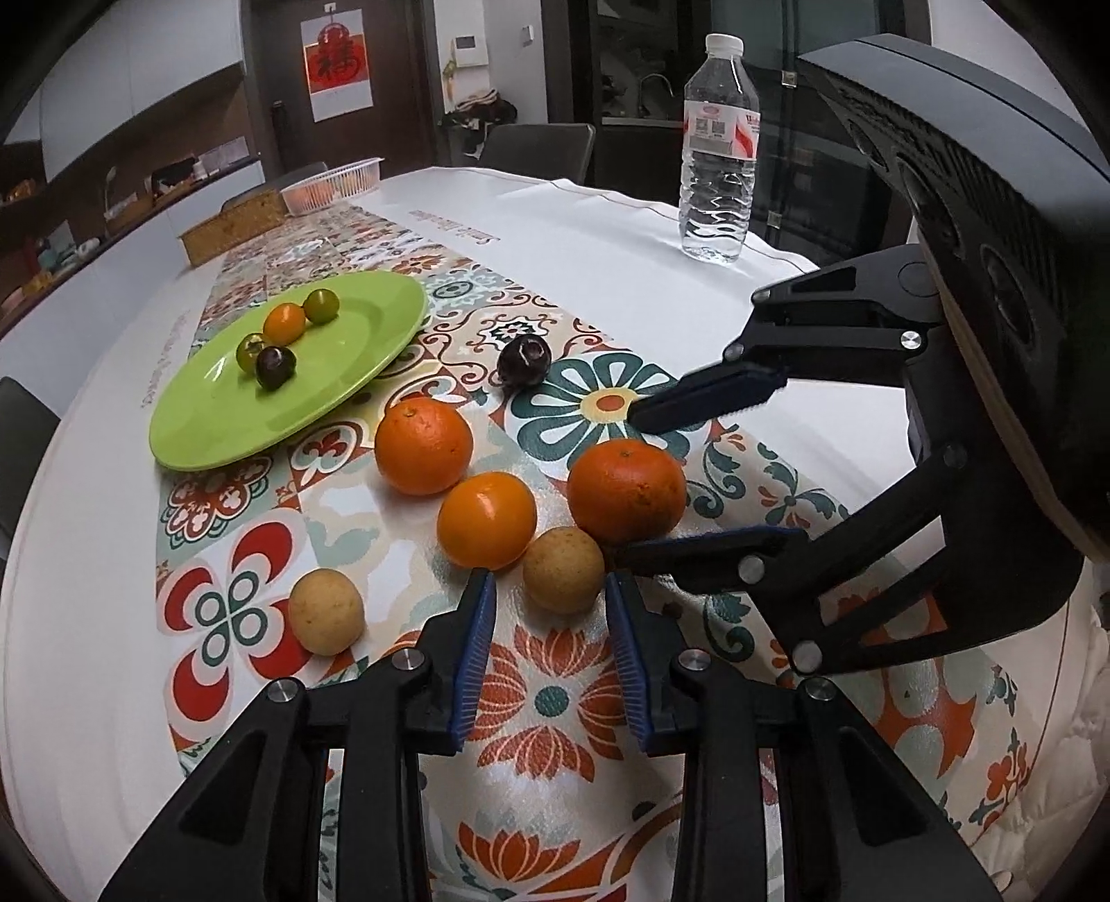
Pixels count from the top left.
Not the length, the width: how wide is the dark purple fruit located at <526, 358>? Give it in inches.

About 1.0 inches, judging by the image.

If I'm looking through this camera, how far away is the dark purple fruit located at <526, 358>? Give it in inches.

It's 7.8 inches away.

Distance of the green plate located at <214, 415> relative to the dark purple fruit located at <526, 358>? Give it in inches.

Around 8.3 inches.

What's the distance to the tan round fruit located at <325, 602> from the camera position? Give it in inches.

Looks like 4.6 inches.

